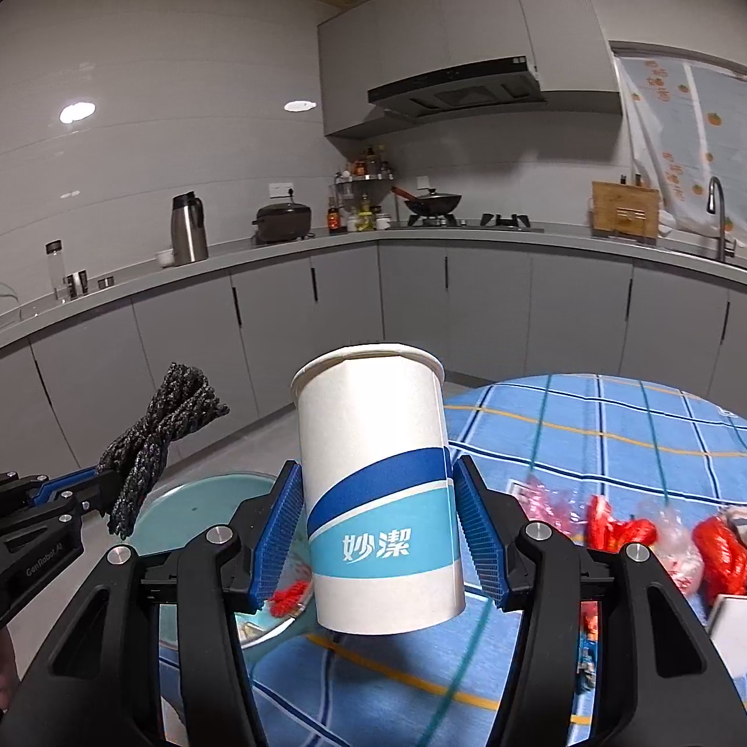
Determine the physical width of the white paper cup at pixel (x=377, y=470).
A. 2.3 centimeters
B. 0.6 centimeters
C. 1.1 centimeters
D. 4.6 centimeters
D
